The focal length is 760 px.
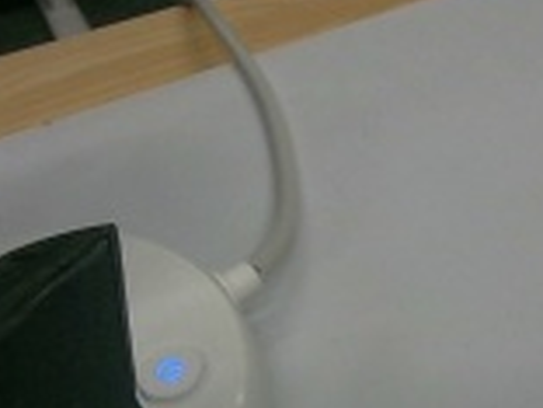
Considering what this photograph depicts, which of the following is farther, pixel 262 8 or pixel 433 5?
pixel 262 8

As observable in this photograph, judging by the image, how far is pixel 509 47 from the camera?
330mm

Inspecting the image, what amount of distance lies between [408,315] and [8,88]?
238 millimetres

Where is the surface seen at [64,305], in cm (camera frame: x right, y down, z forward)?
(-2.0, 1.0, 8.2)

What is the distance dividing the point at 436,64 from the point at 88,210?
0.15 m

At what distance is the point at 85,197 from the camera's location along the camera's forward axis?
0.29 meters

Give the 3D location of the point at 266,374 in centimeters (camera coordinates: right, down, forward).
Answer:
(-0.1, 4.9, 22.1)

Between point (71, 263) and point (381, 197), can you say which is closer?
point (71, 263)

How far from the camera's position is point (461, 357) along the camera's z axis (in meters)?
0.21

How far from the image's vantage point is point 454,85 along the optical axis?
314mm

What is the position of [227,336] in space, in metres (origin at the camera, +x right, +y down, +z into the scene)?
(-0.010, 0.034, 0.197)

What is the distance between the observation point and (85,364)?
0.08 meters

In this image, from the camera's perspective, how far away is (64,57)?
39.7 cm

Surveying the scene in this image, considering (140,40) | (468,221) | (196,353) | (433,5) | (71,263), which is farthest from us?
(140,40)

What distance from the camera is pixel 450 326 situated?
223 mm

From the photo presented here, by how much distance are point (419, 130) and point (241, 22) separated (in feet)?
0.48

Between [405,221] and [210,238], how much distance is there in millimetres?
66

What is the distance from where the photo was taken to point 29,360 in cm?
7.6

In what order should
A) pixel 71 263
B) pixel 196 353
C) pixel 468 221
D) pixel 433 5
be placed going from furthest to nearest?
pixel 433 5 > pixel 468 221 > pixel 196 353 > pixel 71 263

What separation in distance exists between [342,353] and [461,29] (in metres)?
0.19

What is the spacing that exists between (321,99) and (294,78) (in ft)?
0.07

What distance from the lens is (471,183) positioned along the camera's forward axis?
26.9 cm

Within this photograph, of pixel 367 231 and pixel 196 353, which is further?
pixel 367 231
